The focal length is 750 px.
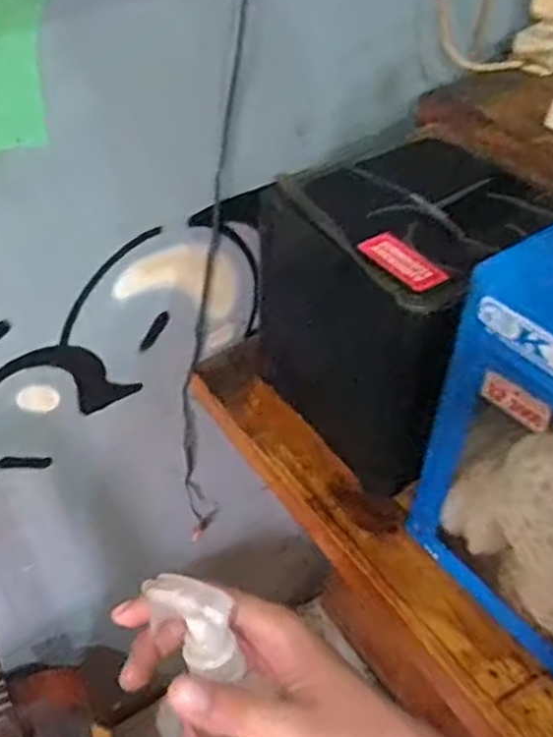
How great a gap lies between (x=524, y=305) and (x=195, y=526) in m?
0.840

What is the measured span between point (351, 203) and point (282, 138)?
0.535 ft

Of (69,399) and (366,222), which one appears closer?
(366,222)

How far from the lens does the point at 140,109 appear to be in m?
0.750

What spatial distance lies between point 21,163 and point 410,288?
1.251 feet

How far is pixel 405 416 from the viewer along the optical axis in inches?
30.85

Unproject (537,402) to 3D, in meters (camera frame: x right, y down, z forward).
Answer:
(0.195, 0.026, 0.613)

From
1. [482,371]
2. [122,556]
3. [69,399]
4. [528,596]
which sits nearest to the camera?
[482,371]

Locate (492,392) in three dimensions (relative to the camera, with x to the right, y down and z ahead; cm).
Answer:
(17.0, 2.0, 64.2)

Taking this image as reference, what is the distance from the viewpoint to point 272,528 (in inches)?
60.31

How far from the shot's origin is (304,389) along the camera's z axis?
0.908 meters

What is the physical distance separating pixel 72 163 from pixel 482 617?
1.980 ft

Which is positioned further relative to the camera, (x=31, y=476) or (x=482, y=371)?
(x=31, y=476)

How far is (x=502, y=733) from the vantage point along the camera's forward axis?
0.704m

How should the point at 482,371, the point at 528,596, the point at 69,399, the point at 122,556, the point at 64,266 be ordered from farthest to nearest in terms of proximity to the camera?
the point at 122,556
the point at 69,399
the point at 64,266
the point at 528,596
the point at 482,371

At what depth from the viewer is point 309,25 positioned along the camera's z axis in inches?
33.35

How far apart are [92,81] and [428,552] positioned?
0.585 metres

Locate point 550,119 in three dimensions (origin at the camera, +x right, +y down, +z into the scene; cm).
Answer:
(29.2, -27.3, 88.3)

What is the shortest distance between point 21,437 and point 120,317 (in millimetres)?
194

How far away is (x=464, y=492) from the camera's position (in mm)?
740

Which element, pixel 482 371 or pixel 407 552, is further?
pixel 407 552

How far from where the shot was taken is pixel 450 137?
0.879 metres

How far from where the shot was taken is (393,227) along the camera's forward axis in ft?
2.595
